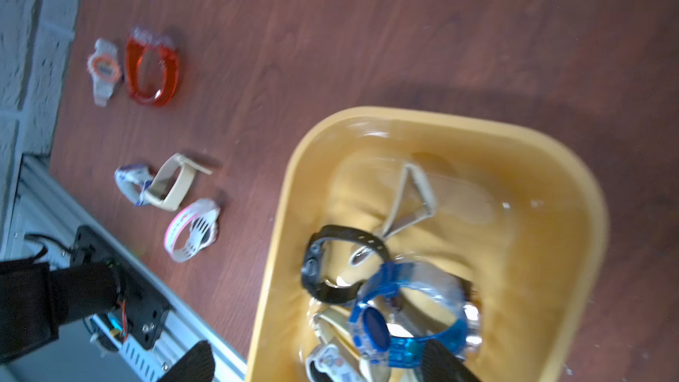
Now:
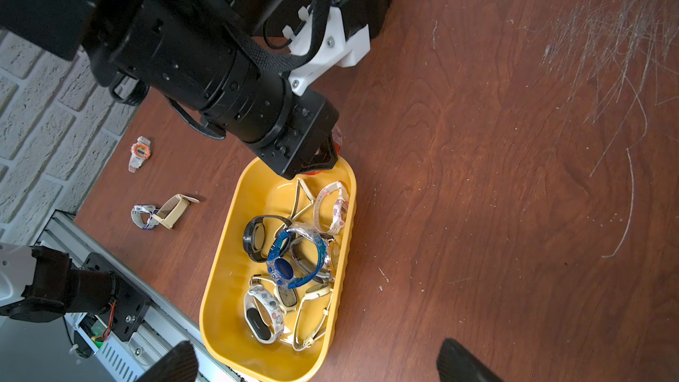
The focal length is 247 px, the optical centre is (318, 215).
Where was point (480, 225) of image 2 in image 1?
out of view
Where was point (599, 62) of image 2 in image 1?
out of view
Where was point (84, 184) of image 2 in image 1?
[48, 115]
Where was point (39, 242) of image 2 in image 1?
[20, 200]
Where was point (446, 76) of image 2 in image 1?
out of view
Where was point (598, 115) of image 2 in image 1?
out of view
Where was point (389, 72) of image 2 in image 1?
out of view
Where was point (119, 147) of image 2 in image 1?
[75, 56]
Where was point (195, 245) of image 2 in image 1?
[216, 239]
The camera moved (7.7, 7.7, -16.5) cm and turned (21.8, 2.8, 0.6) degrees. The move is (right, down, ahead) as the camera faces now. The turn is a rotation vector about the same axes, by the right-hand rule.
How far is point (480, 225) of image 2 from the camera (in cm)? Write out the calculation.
In image 1: out of view, so can't triangulate
Depth ≈ 28.5 cm
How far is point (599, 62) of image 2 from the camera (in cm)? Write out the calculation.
In image 1: out of view, so can't triangulate
Depth ≈ 29.7 cm
